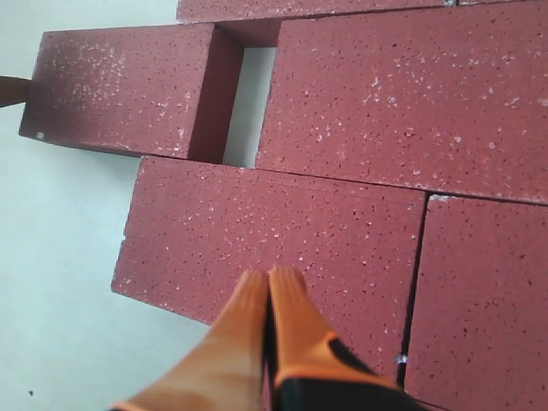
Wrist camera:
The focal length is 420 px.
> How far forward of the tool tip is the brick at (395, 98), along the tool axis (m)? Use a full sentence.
The forward offset of the brick at (395, 98) from the gripper's fingertips along the gripper's axis is 0.181 m.
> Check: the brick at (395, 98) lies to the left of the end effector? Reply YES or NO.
NO.
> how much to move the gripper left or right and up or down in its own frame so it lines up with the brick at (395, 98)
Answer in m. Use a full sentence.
The in-plane displacement from the gripper axis to the brick at (395, 98) amounts to 0.083 m to the right and 0.030 m up.
